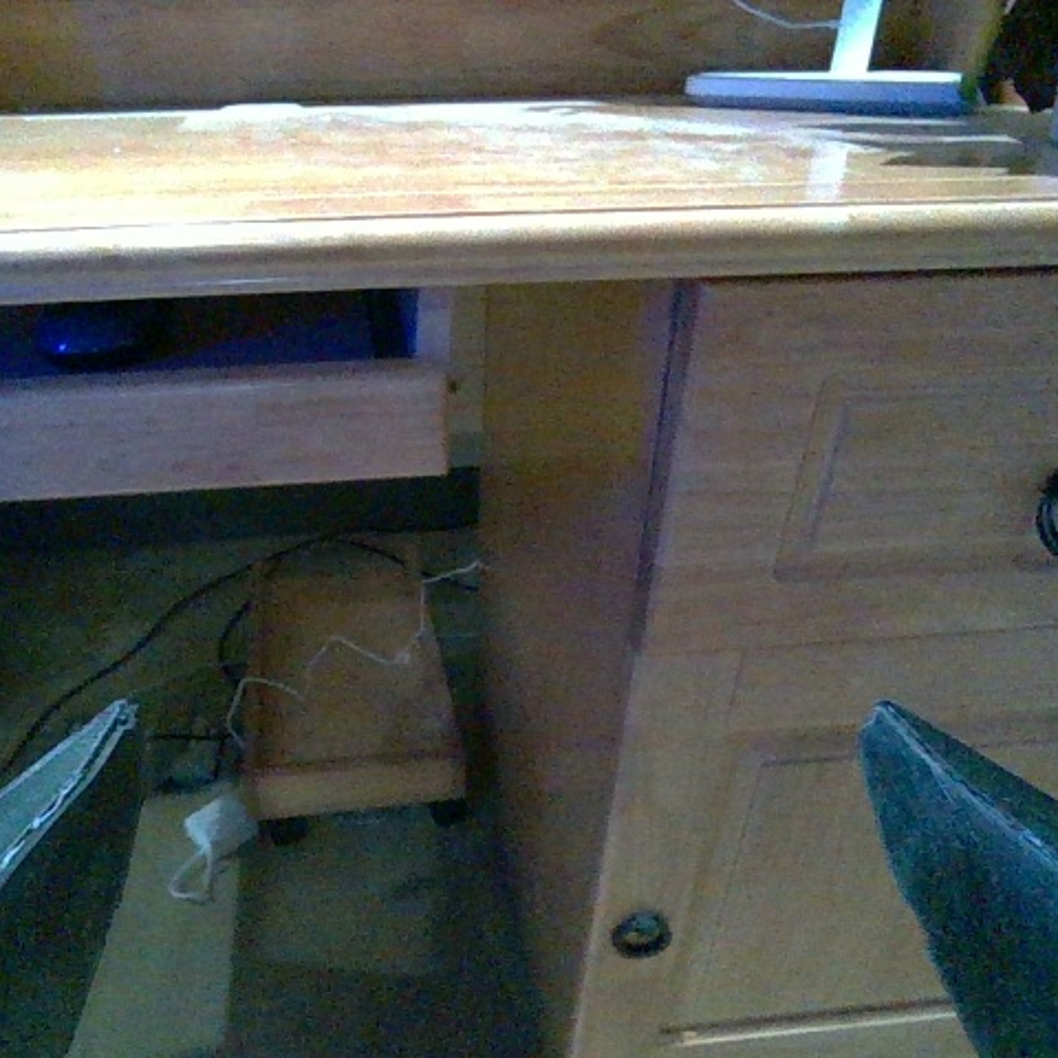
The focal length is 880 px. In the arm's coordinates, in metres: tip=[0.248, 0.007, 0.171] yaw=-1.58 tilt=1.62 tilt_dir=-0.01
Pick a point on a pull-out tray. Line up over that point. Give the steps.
Pull-out tray: pixel (80, 430)
Spot straight below the gripper: (492, 736)
Gap right in the image ≈ -0.143 m
Gap up in the image ≈ 0.240 m
Image right, in the arm's axes = (cos(yaw), sin(yaw)) = (cos(-1.58), sin(-1.58)) = (-0.009, -1.000)
Image up, in the arm's axes = (-sin(yaw), cos(yaw)) = (1.000, -0.009)
Move = gap right × image right + gap up × image up = -0.143 × (-0.009, -1.000) + 0.240 × (1.000, -0.009) = (0.241, 0.141) m
Target = tip + move = (0.248, 0.007) + (0.241, 0.141) = (0.489, 0.148) m
Distance to move = √(0.241² + 0.141²) = 0.279 m
Lined up before the move (within 0.02 m)? 0.279 ≥ 0.02, so no
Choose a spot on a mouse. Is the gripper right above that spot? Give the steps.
Mouse: pixel (93, 331)
Spot straight below the gripper: (492, 736)
Gap right in the image ≈ -0.138 m
Gap up in the image ≈ 0.260 m
Image right, in the arm's axes = (cos(yaw), sin(yaw)) = (cos(-1.58), sin(-1.58)) = (-0.009, -1.000)
Image up, in the arm's axes = (-sin(yaw), cos(yaw)) = (1.000, -0.009)
Move = gap right × image right + gap up × image up = -0.138 × (-0.009, -1.000) + 0.260 × (1.000, -0.009) = (0.261, 0.136) m
Target = tip + move = (0.248, 0.007) + (0.261, 0.136) = (0.509, 0.143) m
Distance to move = √(0.261² + 0.136²) = 0.294 m
Lined up (within 0.02 m)? 0.294 ≥ 0.02, so no
